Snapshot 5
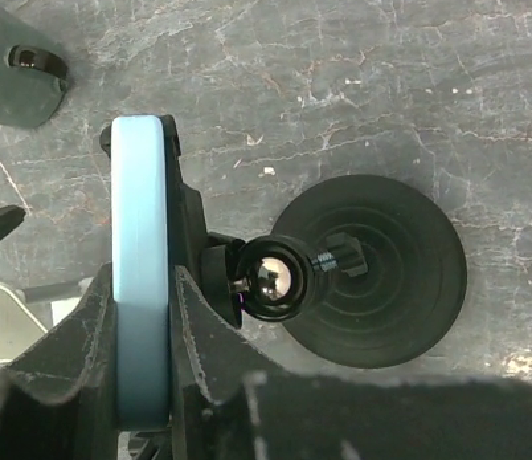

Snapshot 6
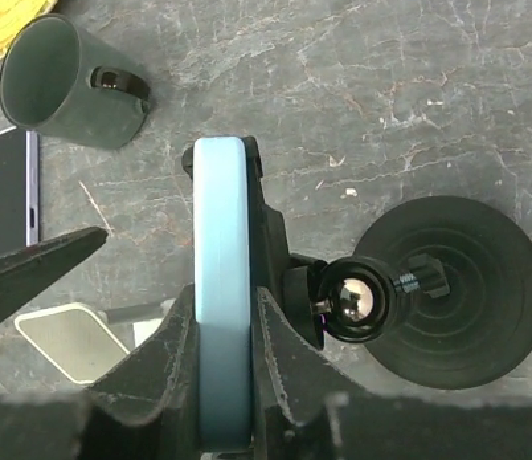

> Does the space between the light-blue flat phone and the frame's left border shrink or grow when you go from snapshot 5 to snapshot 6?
Grow.
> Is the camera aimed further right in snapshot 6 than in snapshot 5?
No.
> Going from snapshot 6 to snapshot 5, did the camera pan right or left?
Right.
